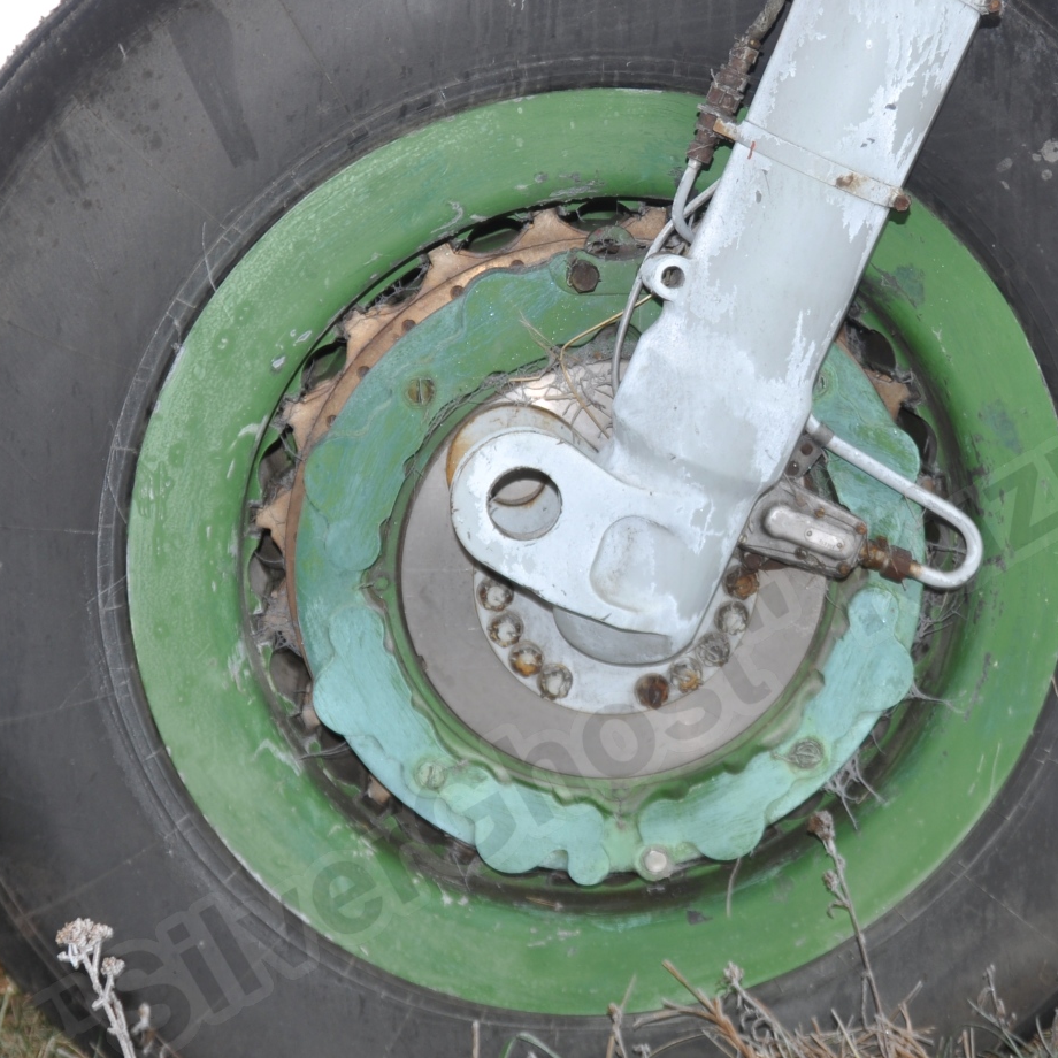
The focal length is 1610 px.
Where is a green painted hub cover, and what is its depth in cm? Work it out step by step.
Location: (529, 911)
Edges: (133, 487), (1044, 691)
Span in pixels = sqrt((1044 - 133)^2 + (691 - 487)^2) = 934 px
Actual span ≈ 57.8 cm
Distance = focal length * actual span / span in pixels = 1610 * 57.8 / 934 = 99.6 cm
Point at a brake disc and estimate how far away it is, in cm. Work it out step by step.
Location: (510, 653)
Edges: (331, 376), (783, 814)
Span in pixels = sqrt((783 - 331)^2 + (814 - 376)^2) = 629 px
Actual span ≈ 39.1 cm
Distance = focal length * actual span / span in pixels = 1610 * 39.1 / 629 = 100.1 cm
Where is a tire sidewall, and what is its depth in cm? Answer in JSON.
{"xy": [237, 159], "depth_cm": 94.4}
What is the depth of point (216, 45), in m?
0.929
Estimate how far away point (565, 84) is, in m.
0.979
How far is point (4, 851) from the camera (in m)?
0.950
